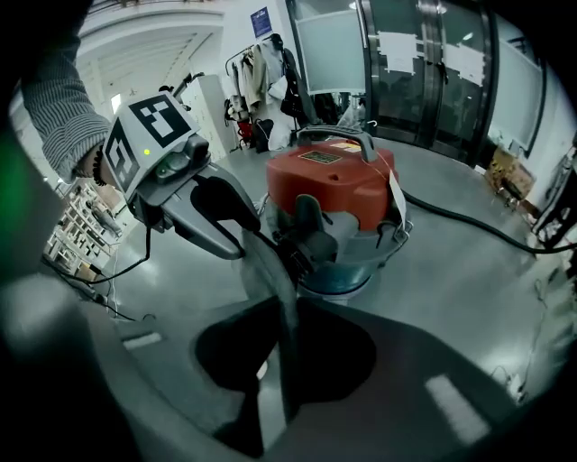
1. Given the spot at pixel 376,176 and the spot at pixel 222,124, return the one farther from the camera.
The spot at pixel 222,124.
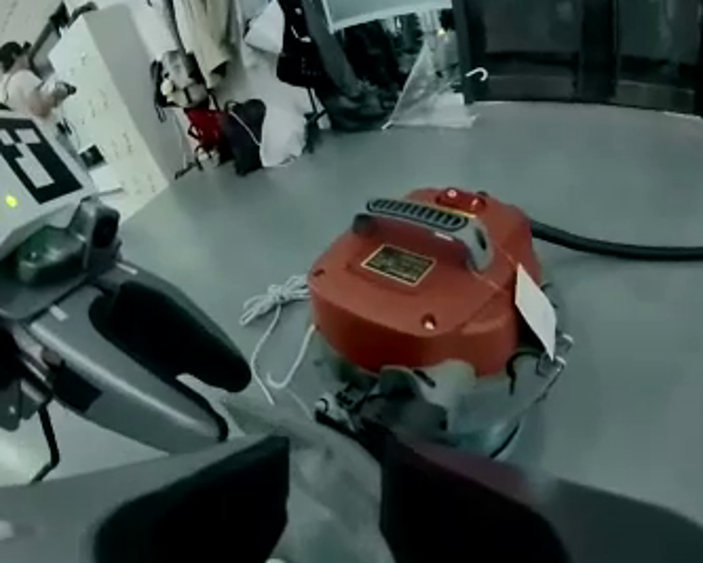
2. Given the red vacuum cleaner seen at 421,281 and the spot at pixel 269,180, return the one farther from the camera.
The spot at pixel 269,180.
